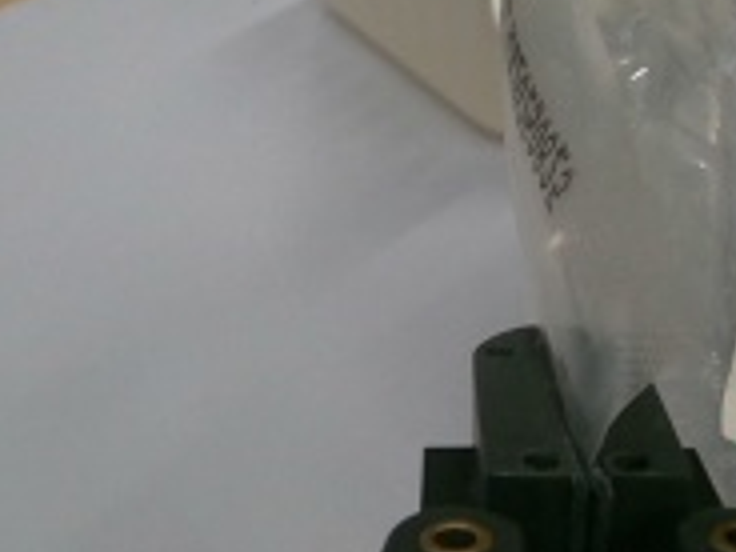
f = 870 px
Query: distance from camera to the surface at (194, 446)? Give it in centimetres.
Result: 24.2 cm from the camera.
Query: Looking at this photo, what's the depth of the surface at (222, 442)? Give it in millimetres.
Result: About 242 mm from the camera.
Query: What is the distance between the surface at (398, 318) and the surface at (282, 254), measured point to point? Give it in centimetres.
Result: Around 4.6 cm.
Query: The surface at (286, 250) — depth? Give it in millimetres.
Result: Approximately 285 mm.
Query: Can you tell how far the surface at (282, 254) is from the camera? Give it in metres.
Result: 0.285 m from the camera.
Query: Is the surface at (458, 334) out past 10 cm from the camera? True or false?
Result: true
